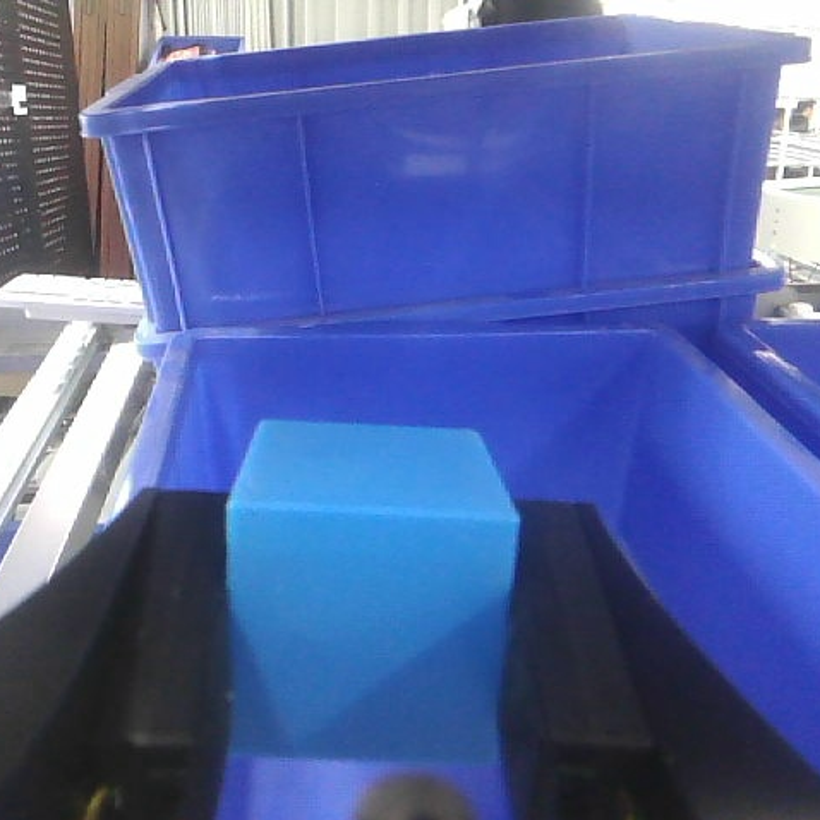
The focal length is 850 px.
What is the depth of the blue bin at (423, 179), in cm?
56.4
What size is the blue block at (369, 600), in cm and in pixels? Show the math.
Real span ≈ 4.5 cm
Edges: (364, 756), (376, 426)
Span in the image = √((376 - 364)² + (756 - 426)²) = 330 px
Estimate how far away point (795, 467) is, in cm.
42.4
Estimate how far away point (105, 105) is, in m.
0.566
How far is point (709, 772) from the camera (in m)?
0.067
